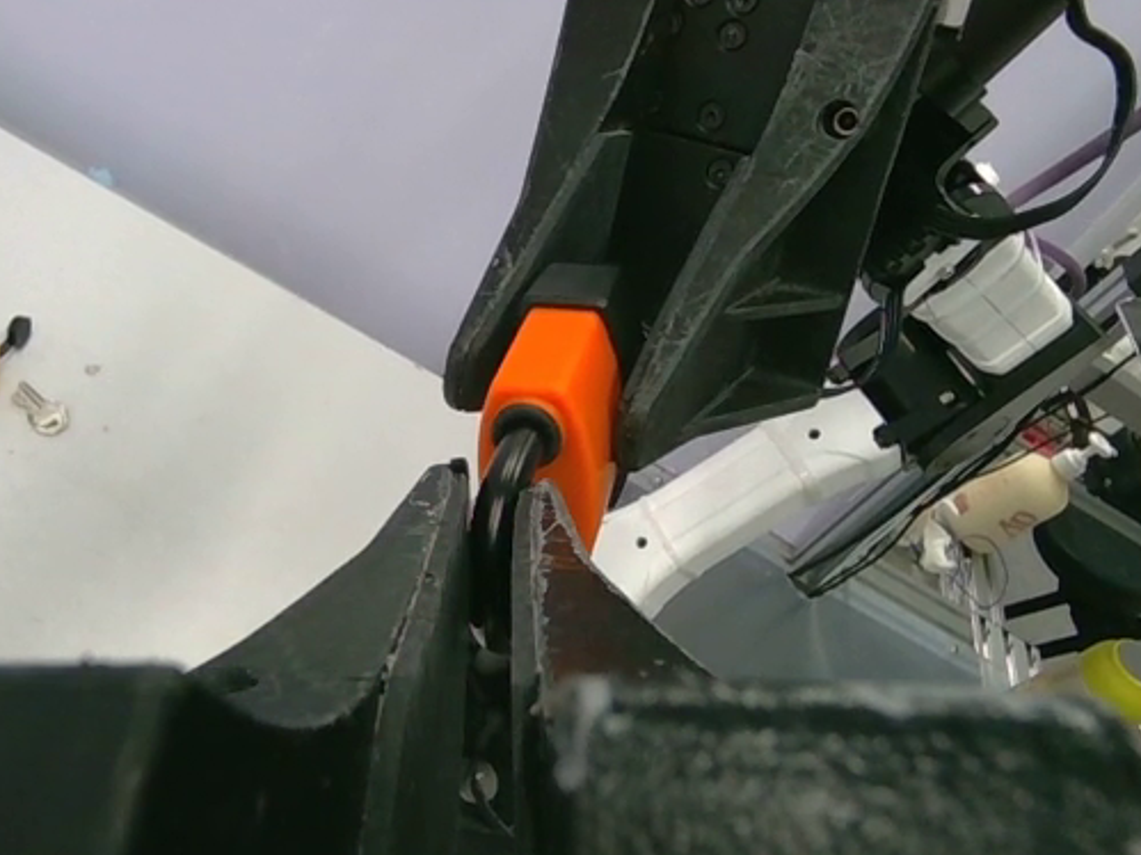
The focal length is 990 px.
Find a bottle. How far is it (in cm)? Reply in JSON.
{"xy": [1016, 494], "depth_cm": 111.1}
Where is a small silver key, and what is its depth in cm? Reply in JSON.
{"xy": [46, 412], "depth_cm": 67.0}
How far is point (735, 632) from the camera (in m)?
0.852
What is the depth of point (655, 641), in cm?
8.4
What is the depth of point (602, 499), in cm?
16.4
